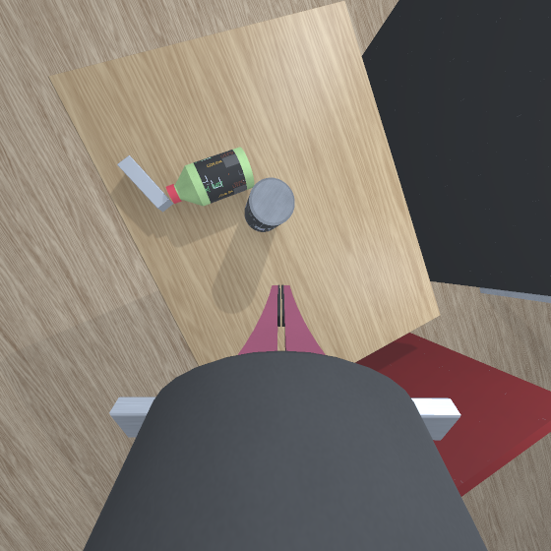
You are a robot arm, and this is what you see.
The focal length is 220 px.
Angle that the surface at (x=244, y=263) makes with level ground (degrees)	0
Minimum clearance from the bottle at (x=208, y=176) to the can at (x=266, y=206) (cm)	1.0
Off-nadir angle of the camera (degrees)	13
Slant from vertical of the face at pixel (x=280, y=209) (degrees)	90
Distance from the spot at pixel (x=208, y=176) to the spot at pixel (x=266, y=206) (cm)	11.0
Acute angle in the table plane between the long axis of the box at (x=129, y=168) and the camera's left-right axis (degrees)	49
